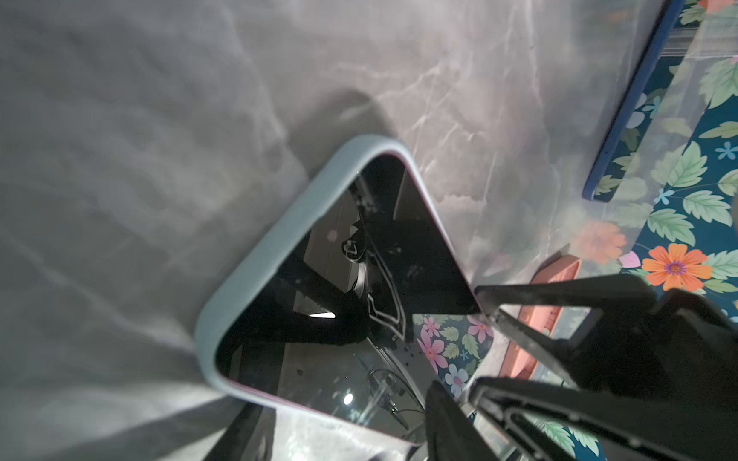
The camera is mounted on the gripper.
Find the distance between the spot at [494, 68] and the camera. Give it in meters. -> approximately 0.111 m
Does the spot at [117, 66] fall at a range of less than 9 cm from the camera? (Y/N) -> Y
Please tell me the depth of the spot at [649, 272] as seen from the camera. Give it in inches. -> approximately 23.8 in
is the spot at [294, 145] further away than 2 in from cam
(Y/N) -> Y
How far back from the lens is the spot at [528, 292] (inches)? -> approximately 6.1 in
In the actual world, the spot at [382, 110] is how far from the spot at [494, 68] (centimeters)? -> approximately 5.7 cm
